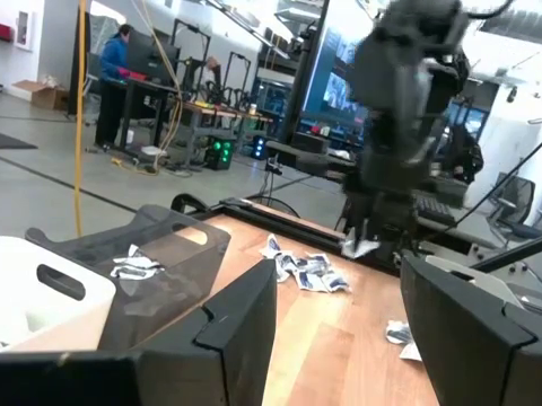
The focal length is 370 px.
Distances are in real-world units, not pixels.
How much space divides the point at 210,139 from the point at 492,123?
3.860 meters

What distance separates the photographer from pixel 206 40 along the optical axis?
5.187 metres

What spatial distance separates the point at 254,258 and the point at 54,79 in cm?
645.2

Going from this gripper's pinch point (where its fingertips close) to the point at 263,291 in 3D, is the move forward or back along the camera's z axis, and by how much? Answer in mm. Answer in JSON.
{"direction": "back", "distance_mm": 24}

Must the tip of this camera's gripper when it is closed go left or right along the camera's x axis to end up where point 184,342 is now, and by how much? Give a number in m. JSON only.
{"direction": "left", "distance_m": 0.034}

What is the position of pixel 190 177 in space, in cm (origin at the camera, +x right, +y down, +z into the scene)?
(-99.1, -31.4, 465.2)

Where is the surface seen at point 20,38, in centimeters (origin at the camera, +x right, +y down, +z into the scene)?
(-359.4, -237.2, 559.9)

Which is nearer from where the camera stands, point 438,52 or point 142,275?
point 438,52

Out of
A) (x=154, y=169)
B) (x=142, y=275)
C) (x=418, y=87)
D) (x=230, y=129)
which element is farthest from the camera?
(x=230, y=129)

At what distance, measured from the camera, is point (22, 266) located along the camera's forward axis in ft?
1.124

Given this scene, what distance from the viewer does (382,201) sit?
0.369 m

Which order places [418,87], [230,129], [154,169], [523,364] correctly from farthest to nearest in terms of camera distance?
1. [230,129]
2. [154,169]
3. [418,87]
4. [523,364]

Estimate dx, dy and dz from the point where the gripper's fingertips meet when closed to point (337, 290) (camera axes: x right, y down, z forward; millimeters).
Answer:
(91, 126, 494)

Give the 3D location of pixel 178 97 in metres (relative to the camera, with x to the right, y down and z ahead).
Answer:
(-1.123, -1.300, 4.628)

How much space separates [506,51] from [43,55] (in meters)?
6.531

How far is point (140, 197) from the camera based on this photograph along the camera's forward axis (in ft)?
11.406

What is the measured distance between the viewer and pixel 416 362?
0.450 metres

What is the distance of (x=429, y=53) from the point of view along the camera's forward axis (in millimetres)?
327

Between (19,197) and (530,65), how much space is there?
5697mm

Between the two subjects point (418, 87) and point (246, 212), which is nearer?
point (418, 87)

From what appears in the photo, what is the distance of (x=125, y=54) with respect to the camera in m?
4.225

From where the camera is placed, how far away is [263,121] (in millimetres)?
5534

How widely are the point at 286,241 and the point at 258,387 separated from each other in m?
0.689

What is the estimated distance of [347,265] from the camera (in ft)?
2.367

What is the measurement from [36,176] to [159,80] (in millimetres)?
1846

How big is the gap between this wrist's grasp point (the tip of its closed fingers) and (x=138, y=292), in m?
0.281

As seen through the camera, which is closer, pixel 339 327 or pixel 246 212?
pixel 339 327
